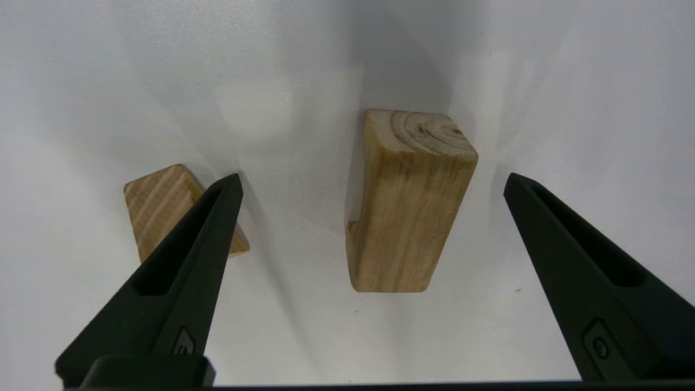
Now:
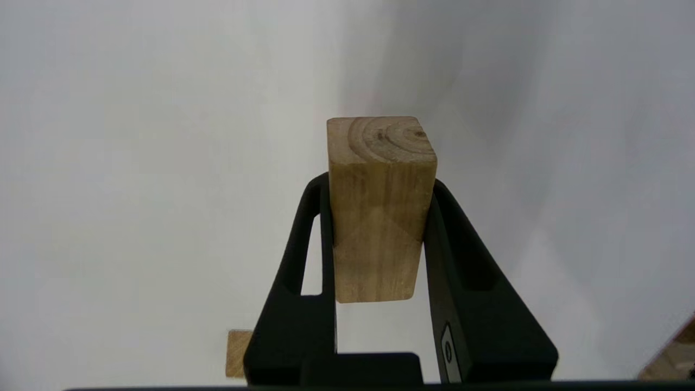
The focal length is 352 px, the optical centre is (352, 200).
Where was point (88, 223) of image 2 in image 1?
out of view
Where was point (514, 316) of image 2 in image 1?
on the gripper
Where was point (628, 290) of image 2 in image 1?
out of view
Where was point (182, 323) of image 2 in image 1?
[31, 204]
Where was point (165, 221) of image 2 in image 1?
out of view
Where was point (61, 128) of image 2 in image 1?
out of view
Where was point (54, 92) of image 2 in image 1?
out of view
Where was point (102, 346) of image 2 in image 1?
out of view
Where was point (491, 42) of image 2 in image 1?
out of view
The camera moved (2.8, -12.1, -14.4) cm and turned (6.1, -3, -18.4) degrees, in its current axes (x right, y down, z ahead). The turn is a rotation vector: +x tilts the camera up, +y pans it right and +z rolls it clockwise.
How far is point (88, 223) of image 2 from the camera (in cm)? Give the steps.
Match in image 1: out of view, so can't triangulate
Depth by eye ≈ 23.3 cm
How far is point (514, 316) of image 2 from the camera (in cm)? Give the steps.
Match in image 1: it moves with the camera, so can't triangulate
Depth by eye ≈ 6.9 cm
